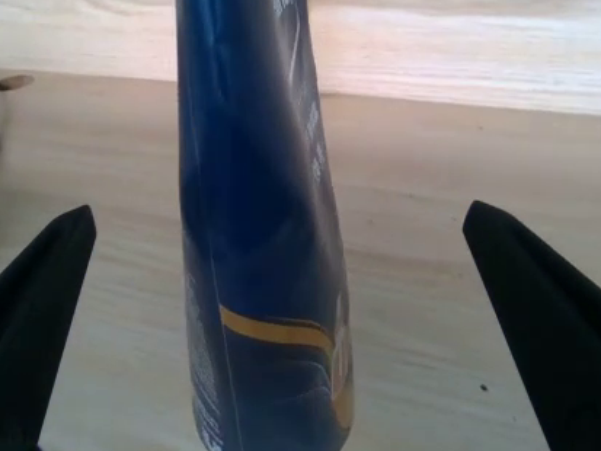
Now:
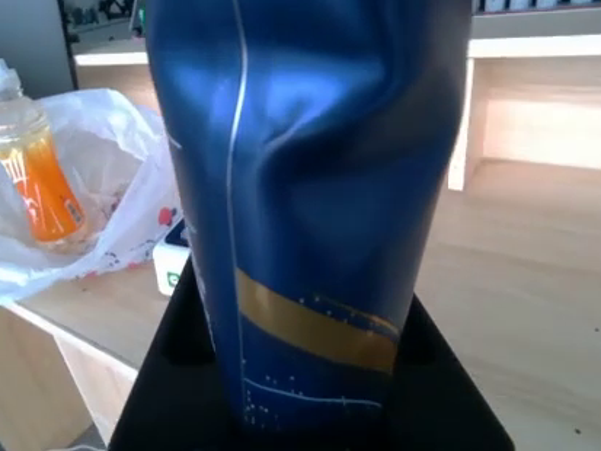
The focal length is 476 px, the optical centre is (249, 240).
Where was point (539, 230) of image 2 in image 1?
[377, 198]
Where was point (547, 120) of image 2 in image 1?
[382, 33]
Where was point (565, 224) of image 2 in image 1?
[411, 187]
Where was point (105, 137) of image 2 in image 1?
out of view
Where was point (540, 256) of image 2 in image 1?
[380, 243]
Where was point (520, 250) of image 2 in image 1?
[351, 235]
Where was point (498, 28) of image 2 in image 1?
out of view
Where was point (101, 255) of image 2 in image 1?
out of view
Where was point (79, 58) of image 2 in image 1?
out of view
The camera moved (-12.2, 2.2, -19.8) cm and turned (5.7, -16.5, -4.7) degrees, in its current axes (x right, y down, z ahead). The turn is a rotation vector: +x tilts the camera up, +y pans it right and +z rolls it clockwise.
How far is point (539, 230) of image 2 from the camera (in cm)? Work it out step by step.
In image 1: (377, 198)
Lens distortion: small
Corrected for the turn = (377, 198) rotated by (-5.7, 16.5, 4.7) degrees = (542, 261)
Disparity in y = 261 - 230 = 31 px
Pixels from centre = 261 - 240 = 21 px
Depth = (focal length · move down - pixels from centre · move ahead) / disparity = (476 · 2.2 - 21 · (-19.8)) / 31 = (1047.2 - (-415.8)) / 31 = 1463 / 31 = 47.2 cm
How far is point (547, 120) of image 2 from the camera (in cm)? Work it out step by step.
In image 1: (382, 33)
Lens distortion: small
Corrected for the turn = (382, 33) rotated by (-5.7, 16.5, 4.7) degrees = (556, 82)
Disparity in y = 82 - 120 = -38 px
Pixels from centre = 82 - 240 = -158 px
Depth = (focal length · move down - pixels from centre · move ahead) / disparity = (476 · 2.2 - (-158) · (-19.8)) / (-38) = (1047.2 - 3128.4) / (-38) = -2081.2 / (-38) = 54.8 cm
